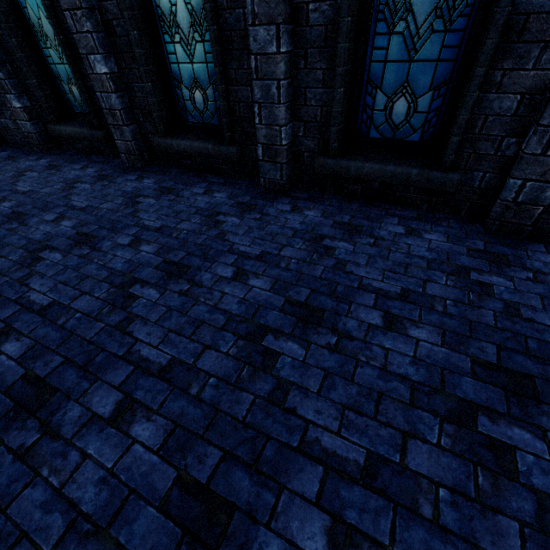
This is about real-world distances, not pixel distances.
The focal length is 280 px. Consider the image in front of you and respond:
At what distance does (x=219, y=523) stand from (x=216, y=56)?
4.62 meters

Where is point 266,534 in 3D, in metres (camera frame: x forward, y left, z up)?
(1.37, 0.04, -1.30)

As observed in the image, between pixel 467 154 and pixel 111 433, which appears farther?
pixel 467 154

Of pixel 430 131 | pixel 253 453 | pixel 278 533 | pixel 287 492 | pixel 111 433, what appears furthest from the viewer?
pixel 430 131

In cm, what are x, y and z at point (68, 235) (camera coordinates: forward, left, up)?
(354, 266, 50)

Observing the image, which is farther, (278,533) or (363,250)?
(363,250)

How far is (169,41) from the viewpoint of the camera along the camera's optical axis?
402 centimetres

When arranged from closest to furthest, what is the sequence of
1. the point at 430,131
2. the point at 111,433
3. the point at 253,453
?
1. the point at 253,453
2. the point at 111,433
3. the point at 430,131

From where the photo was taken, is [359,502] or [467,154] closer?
[359,502]

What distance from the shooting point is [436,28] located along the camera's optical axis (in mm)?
2779

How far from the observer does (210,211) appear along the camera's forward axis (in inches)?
152

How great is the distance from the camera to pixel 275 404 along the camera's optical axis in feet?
6.06

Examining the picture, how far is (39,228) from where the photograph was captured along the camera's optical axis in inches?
146

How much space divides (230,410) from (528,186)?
356cm

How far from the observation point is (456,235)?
3197 millimetres

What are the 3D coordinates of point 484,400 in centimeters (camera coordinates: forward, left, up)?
(181, -138, -82)

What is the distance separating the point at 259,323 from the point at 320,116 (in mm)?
2811

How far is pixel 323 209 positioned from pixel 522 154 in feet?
6.86

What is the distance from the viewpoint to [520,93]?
8.64 ft

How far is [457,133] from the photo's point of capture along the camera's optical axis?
2932 millimetres

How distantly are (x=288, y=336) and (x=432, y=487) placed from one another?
1.25 meters

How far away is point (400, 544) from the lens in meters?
1.33

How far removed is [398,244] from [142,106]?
4680 millimetres
